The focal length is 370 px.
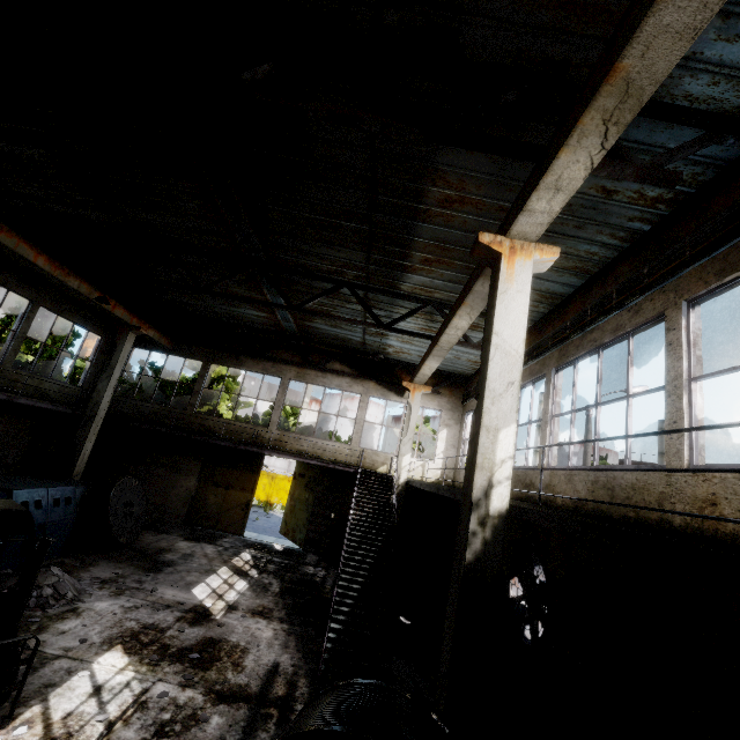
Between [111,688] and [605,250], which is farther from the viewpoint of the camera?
[605,250]

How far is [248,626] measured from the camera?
873cm

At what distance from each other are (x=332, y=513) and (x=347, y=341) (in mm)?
8049

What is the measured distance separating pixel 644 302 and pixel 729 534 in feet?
13.3

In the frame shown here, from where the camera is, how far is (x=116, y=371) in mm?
15141

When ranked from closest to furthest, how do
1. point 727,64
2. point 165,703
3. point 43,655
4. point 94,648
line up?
point 727,64 → point 165,703 → point 43,655 → point 94,648

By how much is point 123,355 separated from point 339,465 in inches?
396

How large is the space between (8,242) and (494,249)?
41.2 feet

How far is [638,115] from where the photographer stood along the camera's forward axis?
5.07m

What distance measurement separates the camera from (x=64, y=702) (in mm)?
5336

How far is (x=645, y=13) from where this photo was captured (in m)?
2.87

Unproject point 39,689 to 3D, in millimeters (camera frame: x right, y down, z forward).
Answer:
(-4886, 4732, 5477)

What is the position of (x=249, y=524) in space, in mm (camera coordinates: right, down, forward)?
(-7159, 9146, 21922)

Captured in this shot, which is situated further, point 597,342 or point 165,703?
point 597,342

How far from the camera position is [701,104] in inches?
194

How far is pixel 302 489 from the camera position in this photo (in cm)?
1867

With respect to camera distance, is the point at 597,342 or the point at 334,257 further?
the point at 334,257

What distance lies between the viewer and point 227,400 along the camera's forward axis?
85.0 ft

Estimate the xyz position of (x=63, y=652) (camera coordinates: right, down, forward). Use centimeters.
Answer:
(-532, 489, 641)

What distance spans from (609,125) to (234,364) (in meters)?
17.8

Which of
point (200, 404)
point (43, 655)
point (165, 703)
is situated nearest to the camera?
point (165, 703)

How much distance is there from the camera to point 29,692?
539 cm

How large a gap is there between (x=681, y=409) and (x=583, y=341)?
11.0 ft
